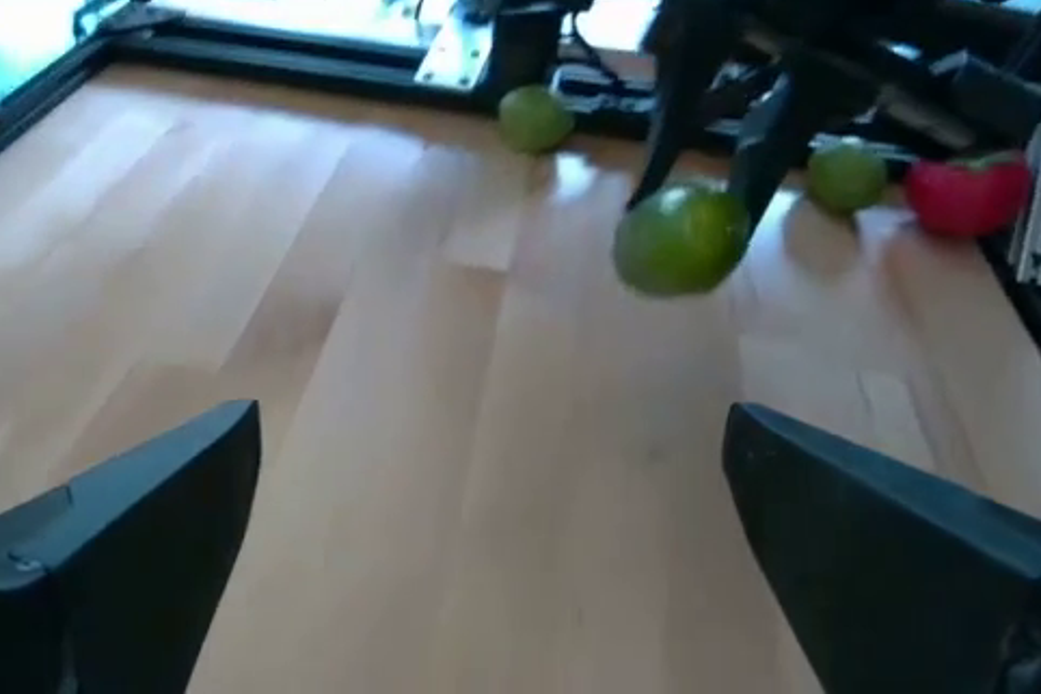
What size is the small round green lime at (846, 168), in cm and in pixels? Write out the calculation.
Actual span ~ 5.5 cm
Edges: (846, 139), (846, 215)
Apparent span = 215 - 139 = 76 px
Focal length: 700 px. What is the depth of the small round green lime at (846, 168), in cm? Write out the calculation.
Depth = focal length * actual span / apparent span = 700 * 5.5 / 76 = 50.7 cm
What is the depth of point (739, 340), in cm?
42.0
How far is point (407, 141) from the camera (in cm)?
56.2
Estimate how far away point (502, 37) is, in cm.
55.4
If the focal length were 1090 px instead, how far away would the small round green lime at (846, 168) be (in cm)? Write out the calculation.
Depth = focal length * actual span / apparent span = 1090 * 5.5 / 76 = 78.9 cm
